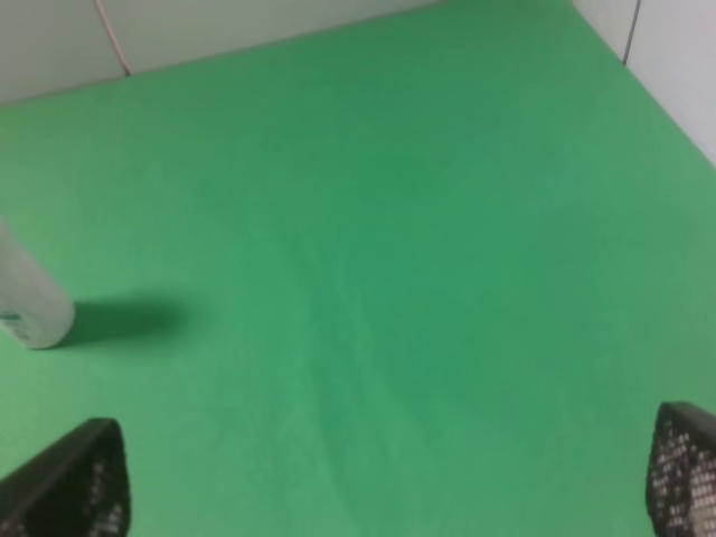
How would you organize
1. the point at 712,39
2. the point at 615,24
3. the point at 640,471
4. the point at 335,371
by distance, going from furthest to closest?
1. the point at 615,24
2. the point at 712,39
3. the point at 335,371
4. the point at 640,471

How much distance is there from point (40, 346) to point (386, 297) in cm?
22.4

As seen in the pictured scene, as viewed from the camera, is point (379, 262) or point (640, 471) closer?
point (640, 471)

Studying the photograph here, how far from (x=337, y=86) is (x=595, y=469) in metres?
0.388

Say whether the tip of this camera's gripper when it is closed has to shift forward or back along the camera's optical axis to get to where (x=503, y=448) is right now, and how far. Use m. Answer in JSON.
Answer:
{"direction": "forward", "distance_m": 0.240}

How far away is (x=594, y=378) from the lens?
1.243ft

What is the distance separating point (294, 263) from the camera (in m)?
0.463

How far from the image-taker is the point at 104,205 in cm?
52.6

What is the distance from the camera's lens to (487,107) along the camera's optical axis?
0.551 metres

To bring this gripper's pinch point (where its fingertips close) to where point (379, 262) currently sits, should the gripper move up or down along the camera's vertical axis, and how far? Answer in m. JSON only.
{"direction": "up", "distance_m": 0.038}

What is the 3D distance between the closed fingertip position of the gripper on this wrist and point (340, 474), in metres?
0.252

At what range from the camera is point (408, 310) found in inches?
16.72

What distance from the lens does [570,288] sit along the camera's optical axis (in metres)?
0.422

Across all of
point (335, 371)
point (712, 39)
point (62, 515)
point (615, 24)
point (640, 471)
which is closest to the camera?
point (62, 515)

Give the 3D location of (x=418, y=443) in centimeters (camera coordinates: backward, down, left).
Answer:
(-36.6, 9.2, -3.5)

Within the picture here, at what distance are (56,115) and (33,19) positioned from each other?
0.082 m

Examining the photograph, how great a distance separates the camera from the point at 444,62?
1.971 feet

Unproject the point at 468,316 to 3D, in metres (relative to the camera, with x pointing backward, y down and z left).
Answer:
(-0.417, 0.027, -0.070)

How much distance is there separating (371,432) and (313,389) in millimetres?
45

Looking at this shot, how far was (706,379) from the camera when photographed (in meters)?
0.370

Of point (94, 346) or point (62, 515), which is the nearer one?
point (62, 515)

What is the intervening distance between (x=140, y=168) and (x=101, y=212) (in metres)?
0.053

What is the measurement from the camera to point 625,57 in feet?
1.860

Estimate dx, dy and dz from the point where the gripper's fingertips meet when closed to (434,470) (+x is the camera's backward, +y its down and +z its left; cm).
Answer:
(-23.6, 7.3, -3.7)

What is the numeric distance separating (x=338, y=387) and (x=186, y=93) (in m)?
0.349

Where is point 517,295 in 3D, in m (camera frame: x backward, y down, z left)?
(-0.423, 0.014, -0.102)

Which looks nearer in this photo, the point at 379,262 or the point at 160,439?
the point at 160,439
